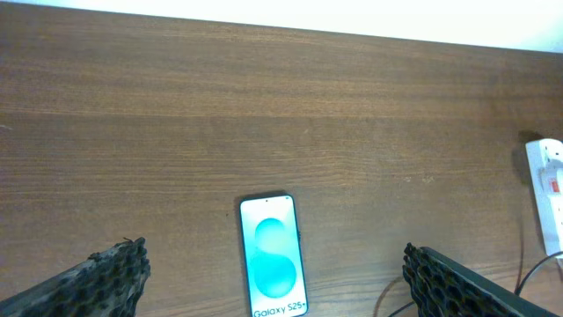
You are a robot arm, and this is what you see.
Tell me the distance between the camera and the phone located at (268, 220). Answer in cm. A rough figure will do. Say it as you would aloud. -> thirty-eight centimetres
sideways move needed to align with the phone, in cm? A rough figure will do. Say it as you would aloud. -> two centimetres left
